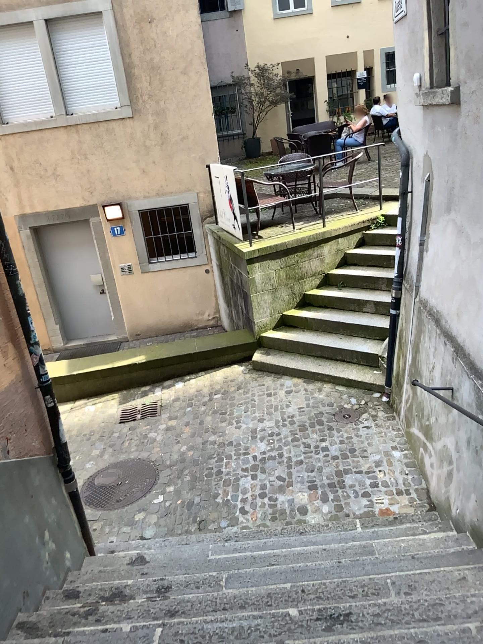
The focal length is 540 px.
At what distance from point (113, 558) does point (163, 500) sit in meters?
0.98

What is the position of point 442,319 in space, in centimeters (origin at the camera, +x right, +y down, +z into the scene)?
(147, 3, 390)

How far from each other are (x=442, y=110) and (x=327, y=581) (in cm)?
306

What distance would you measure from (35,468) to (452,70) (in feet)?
11.5

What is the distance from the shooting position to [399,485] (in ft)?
14.1

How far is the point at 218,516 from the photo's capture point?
4285 millimetres

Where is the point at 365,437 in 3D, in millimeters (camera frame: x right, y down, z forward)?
(1153, 1138, 4977)

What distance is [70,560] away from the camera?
3.54 m

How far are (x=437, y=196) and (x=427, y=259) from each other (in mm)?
501

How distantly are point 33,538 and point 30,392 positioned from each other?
2.73ft

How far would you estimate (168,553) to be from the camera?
364 cm

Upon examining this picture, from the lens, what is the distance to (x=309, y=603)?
2.48m

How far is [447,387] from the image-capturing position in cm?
371

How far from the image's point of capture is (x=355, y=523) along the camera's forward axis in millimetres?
3883

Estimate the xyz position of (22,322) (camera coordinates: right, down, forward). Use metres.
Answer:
(-1.37, 0.04, 3.39)

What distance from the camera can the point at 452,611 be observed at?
7.49 ft

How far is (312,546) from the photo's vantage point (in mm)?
3428
